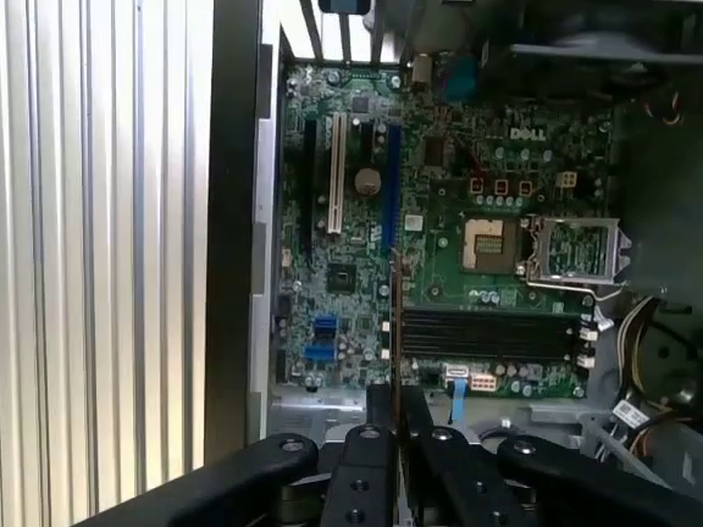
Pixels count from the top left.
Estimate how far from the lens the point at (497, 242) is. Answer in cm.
Somewhere near 36.1 centimetres.
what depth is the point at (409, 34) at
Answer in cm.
Its depth is about 28.7 centimetres.
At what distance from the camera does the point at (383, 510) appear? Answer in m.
Around 0.082 metres.
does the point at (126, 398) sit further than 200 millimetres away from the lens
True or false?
true
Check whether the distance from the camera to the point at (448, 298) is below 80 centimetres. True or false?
true
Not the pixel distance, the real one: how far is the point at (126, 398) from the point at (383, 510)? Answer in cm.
37.5 centimetres
